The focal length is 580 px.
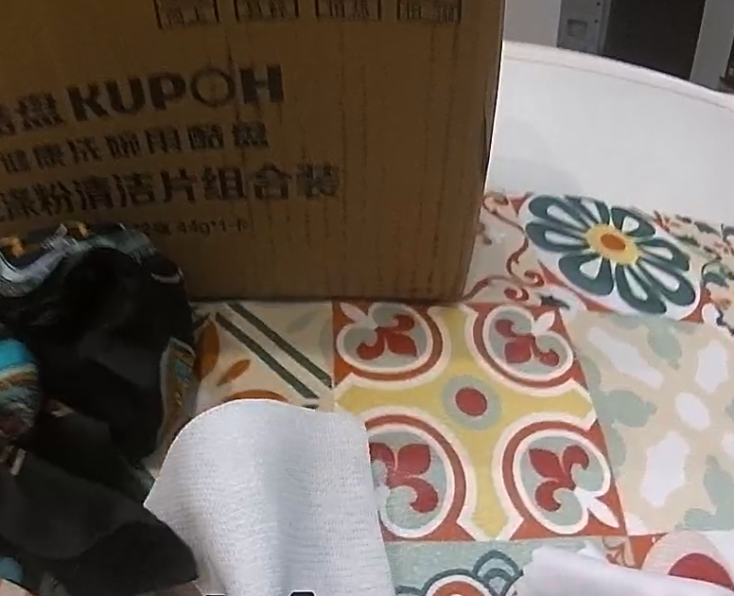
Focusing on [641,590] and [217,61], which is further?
[217,61]

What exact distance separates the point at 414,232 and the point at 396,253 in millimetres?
11

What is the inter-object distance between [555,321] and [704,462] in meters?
0.08

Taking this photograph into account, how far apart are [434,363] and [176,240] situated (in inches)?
3.92

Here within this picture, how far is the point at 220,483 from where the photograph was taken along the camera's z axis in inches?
4.58

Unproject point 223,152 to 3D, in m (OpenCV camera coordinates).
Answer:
(-0.042, -0.047, 0.176)

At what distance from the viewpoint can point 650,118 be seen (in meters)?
0.43

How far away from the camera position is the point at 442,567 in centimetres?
14.6

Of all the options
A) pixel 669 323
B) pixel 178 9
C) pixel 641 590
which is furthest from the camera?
pixel 669 323

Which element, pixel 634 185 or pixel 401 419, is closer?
pixel 401 419

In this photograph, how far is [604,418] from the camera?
190 mm

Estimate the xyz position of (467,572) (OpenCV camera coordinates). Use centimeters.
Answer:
(3.0, 7.2, 14.5)

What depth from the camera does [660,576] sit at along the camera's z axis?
0.12 metres

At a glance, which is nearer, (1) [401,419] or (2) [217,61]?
(2) [217,61]

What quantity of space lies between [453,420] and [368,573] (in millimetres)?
67

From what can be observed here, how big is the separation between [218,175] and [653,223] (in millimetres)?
233

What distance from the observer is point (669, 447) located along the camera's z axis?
0.18 metres

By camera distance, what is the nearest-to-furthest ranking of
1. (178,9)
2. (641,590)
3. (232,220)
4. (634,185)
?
1. (641,590)
2. (178,9)
3. (232,220)
4. (634,185)

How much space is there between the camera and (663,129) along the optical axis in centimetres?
41.7

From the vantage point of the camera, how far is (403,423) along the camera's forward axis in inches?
7.15

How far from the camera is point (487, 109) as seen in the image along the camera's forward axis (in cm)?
16.9

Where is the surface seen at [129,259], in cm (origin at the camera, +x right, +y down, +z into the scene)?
(-6.6, -1.3, 15.6)

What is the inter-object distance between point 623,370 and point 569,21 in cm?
354.0
